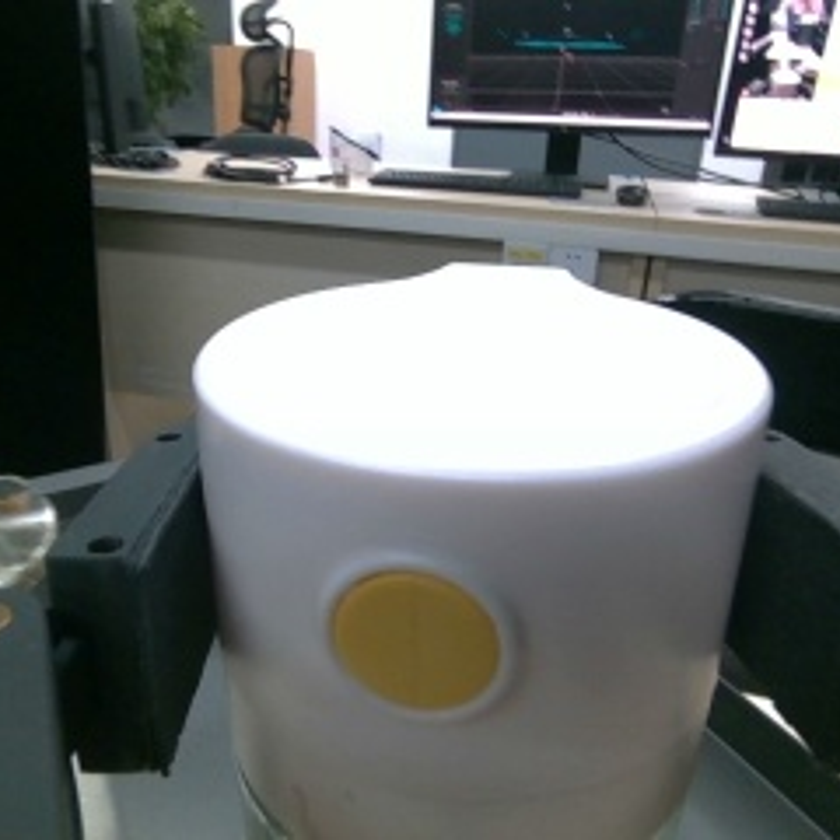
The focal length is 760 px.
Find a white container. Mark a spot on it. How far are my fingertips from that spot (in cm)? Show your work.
Where the fingertips would meet: pixel (449, 478), depth ≈ 11.2 cm
White container: pixel (481, 428), depth ≈ 6.5 cm
Ahead = object depth − fingertip depth = 6.5 − 11.2 = -4.7 cm
Right of the fingertips ≈ -0.1 cm
Down from the fingertips ≈ -0.8 cm
Distance = √(ahead² + right² + down²) = √((-4.7)² + (-0.1)² + (-0.8)²) = 4.8 cm
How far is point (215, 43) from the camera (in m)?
3.393
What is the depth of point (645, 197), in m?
1.495
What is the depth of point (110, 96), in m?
1.929
